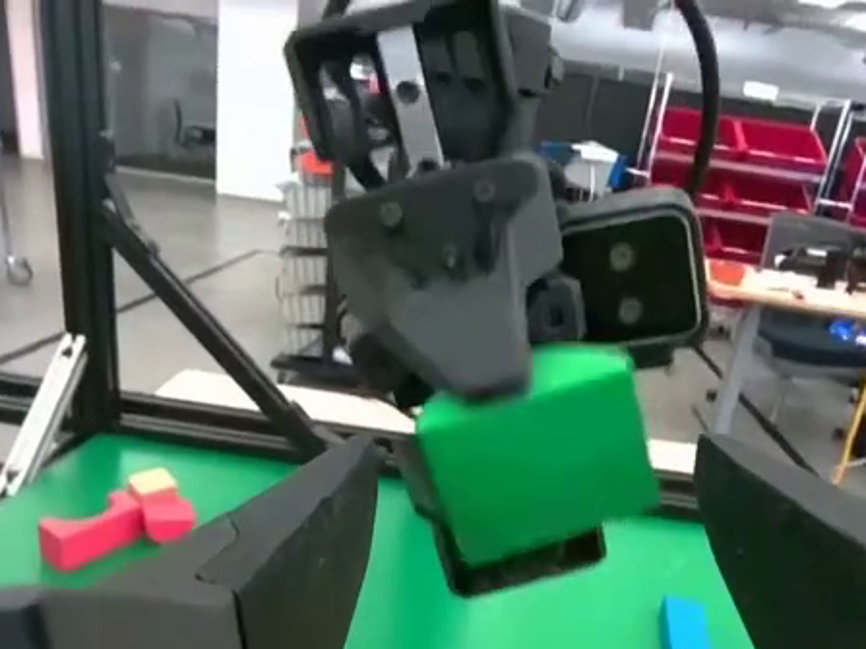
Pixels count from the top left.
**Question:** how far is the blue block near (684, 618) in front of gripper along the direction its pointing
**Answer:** 26.8 cm

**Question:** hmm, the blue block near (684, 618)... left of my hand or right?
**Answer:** Right

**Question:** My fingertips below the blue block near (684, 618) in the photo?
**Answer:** No

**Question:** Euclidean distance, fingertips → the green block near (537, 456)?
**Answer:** 0.2 cm

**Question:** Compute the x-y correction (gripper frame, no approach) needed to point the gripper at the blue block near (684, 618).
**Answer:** Right by 14.5 cm, then down by 29.1 cm

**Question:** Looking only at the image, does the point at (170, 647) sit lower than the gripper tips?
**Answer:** Yes

